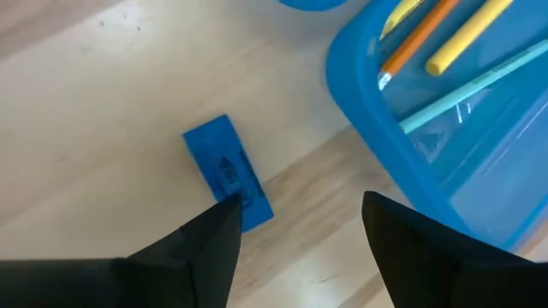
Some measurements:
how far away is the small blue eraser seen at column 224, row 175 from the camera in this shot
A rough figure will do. It's roughly 5 inches from the lens.
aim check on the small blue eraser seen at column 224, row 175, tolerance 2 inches Yes.
